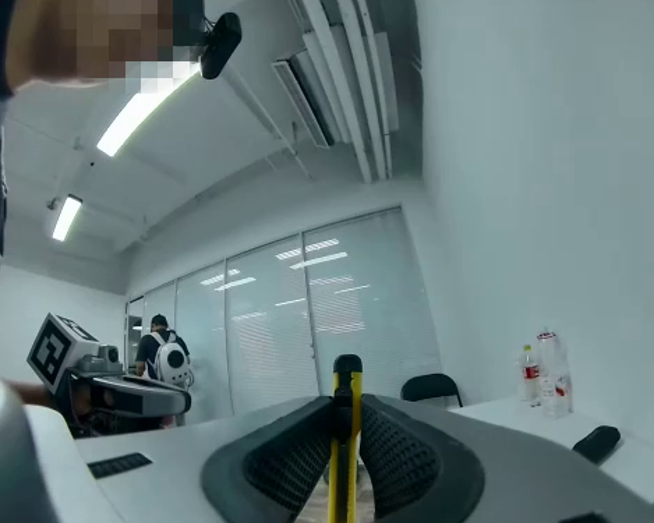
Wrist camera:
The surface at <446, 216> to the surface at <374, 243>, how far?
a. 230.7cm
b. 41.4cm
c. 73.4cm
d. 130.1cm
c.
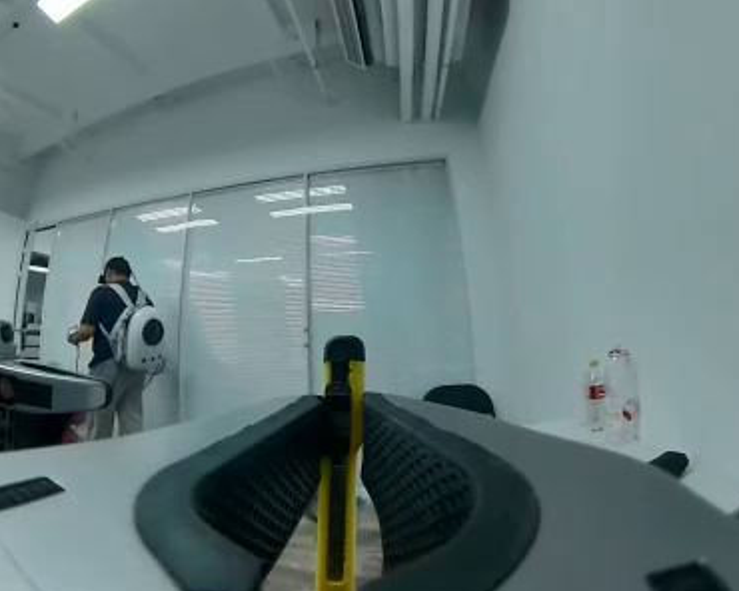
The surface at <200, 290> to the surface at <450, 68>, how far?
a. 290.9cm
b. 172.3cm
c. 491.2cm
a.
